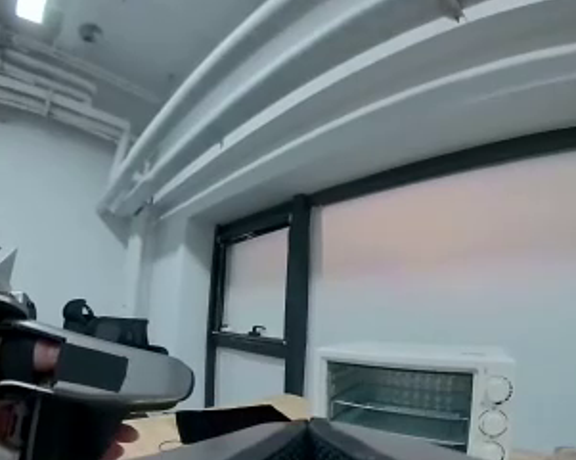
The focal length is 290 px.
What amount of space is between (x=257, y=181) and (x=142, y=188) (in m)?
1.098

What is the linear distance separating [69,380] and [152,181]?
2152mm

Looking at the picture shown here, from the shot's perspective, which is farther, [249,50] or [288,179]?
[288,179]

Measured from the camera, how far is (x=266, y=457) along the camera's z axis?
71 mm

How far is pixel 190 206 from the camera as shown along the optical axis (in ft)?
7.063

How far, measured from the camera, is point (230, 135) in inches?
63.64

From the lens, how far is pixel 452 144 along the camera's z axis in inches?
42.57

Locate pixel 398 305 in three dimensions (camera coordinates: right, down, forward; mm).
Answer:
(486, 324, 1169)

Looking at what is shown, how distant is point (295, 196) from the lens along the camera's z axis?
5.597ft

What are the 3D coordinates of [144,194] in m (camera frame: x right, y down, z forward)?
(-1.150, -0.306, 2.238)

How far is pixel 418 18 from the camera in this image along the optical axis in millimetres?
777

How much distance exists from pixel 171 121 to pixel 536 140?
63.57 inches

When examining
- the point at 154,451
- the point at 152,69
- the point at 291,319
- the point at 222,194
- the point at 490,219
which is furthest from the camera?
the point at 152,69

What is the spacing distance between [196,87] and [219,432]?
1.269m

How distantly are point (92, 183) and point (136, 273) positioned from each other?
1.029 metres

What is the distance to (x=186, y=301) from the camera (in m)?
2.013

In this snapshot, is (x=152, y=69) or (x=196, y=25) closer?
(x=196, y=25)

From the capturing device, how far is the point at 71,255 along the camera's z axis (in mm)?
2310

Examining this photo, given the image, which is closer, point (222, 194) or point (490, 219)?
point (490, 219)

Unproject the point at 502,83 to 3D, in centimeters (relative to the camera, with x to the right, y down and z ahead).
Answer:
(67.0, -49.9, 76.1)

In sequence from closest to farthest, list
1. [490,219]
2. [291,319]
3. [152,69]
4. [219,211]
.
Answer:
[490,219], [291,319], [219,211], [152,69]

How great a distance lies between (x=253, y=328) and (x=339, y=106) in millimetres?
1403

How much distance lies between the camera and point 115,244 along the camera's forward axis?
2611mm
